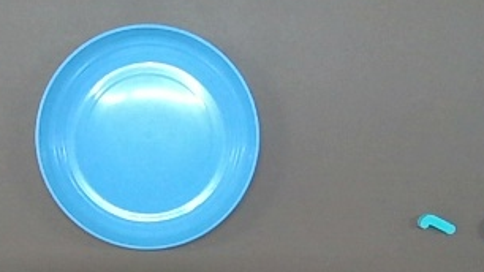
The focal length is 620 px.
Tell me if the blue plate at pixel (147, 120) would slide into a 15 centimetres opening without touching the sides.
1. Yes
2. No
2.
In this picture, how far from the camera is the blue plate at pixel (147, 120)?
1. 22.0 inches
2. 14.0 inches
1.
